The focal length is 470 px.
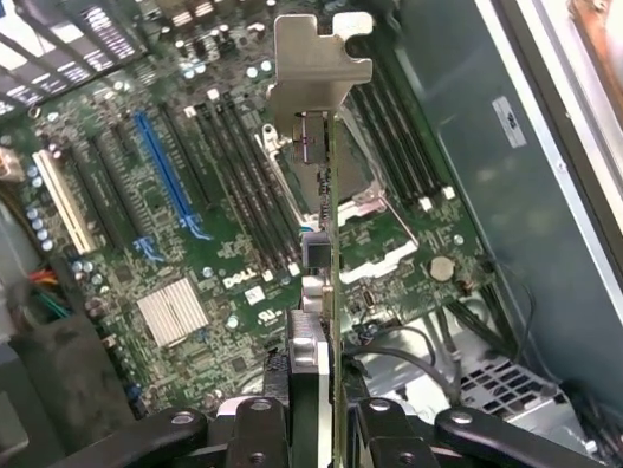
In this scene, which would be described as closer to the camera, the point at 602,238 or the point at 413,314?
the point at 602,238

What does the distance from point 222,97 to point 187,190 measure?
0.079 metres

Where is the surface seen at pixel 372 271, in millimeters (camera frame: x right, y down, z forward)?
(43, 26, 328)

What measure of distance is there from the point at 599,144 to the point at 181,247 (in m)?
0.374

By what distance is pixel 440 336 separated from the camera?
40.3 centimetres

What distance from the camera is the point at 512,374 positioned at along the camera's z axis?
0.366 meters

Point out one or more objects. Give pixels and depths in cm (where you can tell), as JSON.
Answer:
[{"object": "gpu", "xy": [318, 297]}, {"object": "green motherboard", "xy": [211, 213], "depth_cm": 37.1}]

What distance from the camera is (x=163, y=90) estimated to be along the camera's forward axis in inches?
14.43

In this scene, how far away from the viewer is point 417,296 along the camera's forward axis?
15.15 inches

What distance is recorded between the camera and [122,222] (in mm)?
366

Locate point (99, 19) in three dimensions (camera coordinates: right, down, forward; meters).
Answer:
(-0.136, -0.138, 0.289)

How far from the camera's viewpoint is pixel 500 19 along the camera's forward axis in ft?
0.763

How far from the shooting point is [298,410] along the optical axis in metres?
0.130

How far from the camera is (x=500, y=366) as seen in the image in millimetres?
385

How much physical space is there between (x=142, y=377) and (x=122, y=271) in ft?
0.288

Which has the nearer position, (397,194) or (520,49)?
(520,49)

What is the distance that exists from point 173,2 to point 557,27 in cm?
32.8

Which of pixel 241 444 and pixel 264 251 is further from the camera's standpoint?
pixel 264 251
